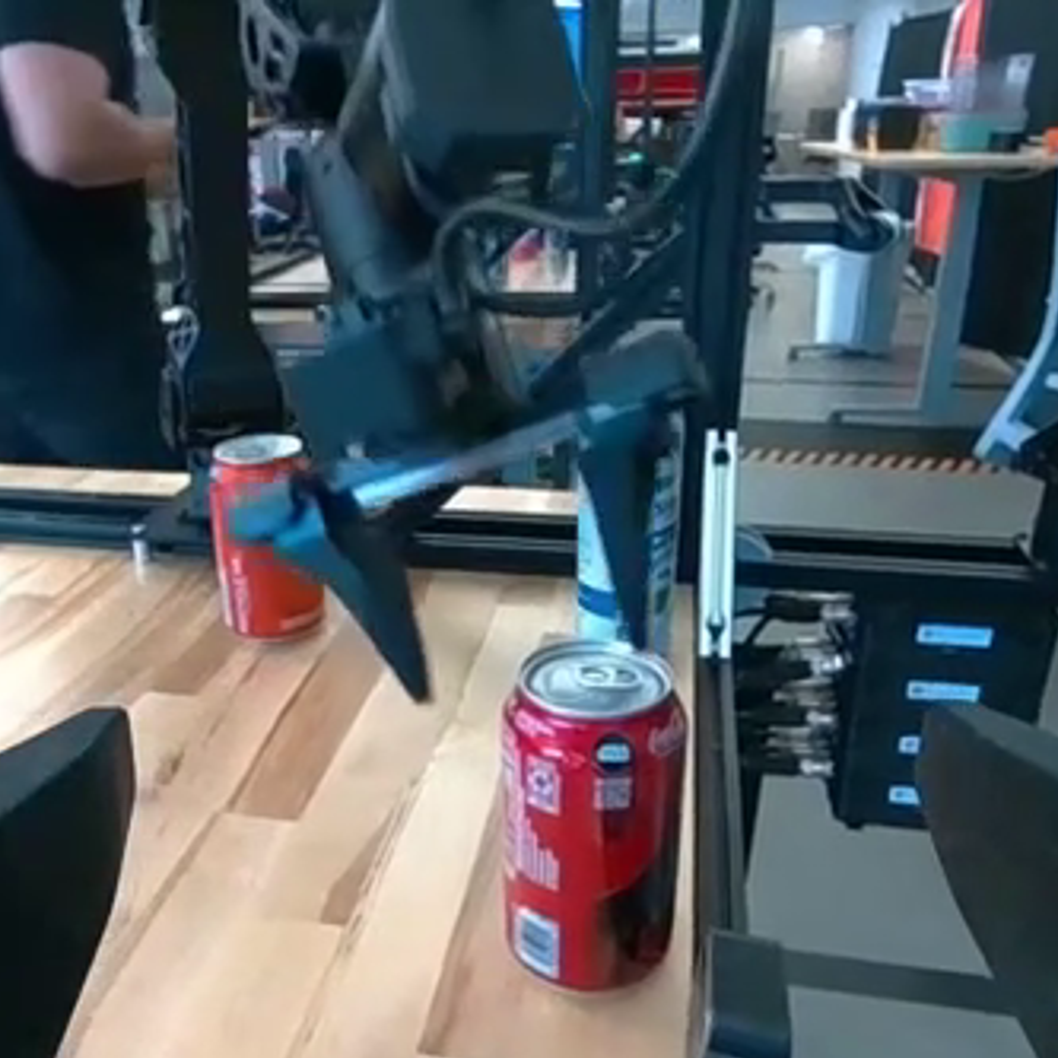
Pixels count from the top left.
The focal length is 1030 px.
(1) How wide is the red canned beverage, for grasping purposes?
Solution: That'd be about 6.1 cm.
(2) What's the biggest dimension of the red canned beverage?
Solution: It comes to about 13.2 cm.
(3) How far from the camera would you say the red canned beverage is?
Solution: Estimated at 35.5 cm.
